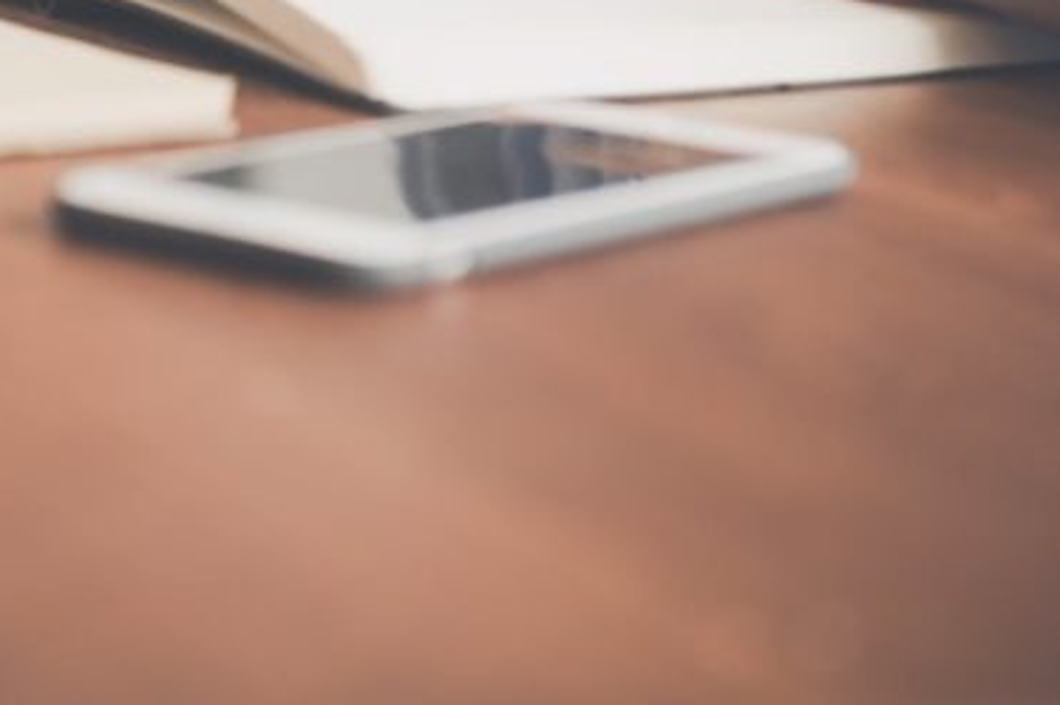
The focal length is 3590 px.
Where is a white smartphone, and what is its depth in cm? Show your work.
Pixel: (449, 191)
Edges: (63, 213), (851, 162)
Size in the image = √((851 - 63)² + (213 - 162)²) = 790 px
Actual size ≈ 14.2 cm
Depth = focal length × actual size / size in the image = 3590 × 14.2 / 790 = 64.5 cm
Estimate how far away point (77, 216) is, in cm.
64.0
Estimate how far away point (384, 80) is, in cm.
72.3
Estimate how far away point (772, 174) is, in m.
0.672
